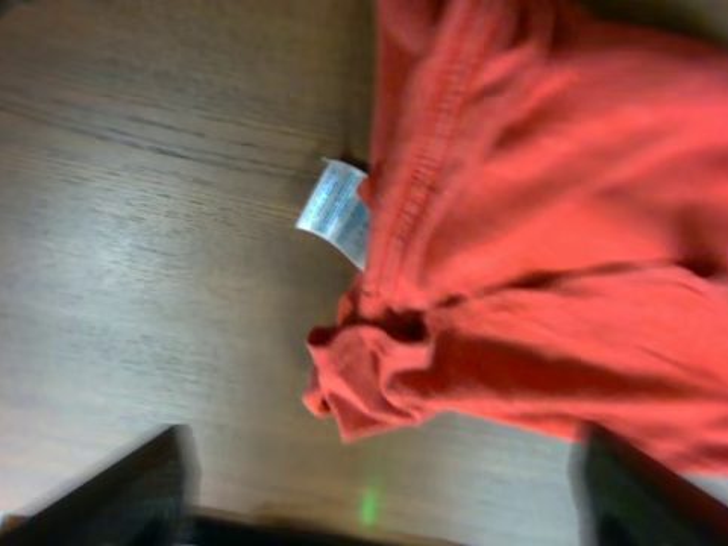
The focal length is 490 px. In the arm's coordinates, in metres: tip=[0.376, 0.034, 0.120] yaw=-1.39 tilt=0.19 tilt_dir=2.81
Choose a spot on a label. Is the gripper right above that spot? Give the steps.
Label: at (337, 213)
Spot straight below the gripper: (414, 188)
Offset right in the picture ≈ -0.033 m
Offset up in the picture ≈ -0.019 m
Picture right, in the arm's axes = (cos(yaw), sin(yaw)) = (cos(-1.39), sin(-1.39)) = (0.180, -0.984)
Picture up, in the arm's axes = (-sin(yaw), cos(yaw)) = (0.984, 0.180)
Move = offset right · picture right + offset up · picture up = -0.033 · (0.180, -0.984) + (-0.019) · (0.984, 0.180) = (-0.025, 0.029) m
Target = tip + move = (0.376, 0.034) + (-0.025, 0.029) = (0.351, 0.063) m
Length of the move = √((-0.025)² + 0.029²) = 0.038 m
Lined up (within 0.02 m)? 0.038 ≥ 0.02, so no
